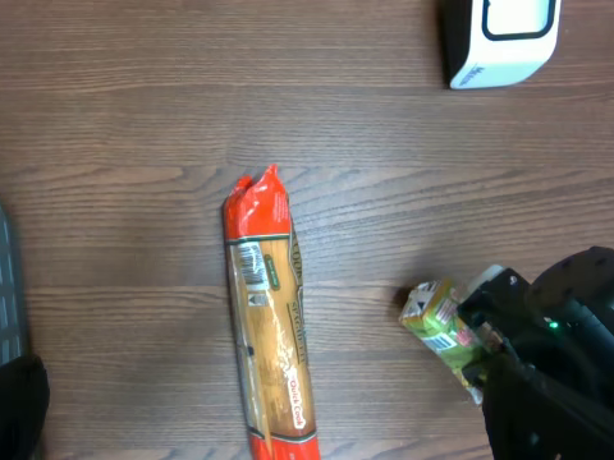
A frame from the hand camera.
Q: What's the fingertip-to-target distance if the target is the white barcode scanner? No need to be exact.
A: about 17 inches
